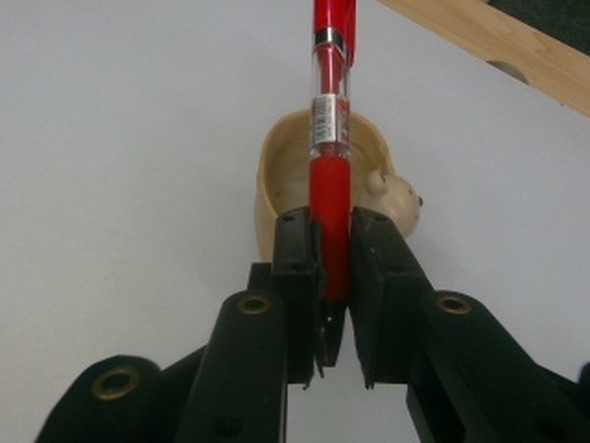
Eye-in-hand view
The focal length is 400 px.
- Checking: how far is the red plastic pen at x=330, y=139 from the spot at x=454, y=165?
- 230 mm
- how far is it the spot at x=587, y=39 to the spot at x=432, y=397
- 1766 mm
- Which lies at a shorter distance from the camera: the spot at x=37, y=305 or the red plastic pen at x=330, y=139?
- the red plastic pen at x=330, y=139
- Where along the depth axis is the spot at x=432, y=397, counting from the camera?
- 66 mm
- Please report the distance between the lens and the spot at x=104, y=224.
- 252 mm
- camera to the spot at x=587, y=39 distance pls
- 1379 mm
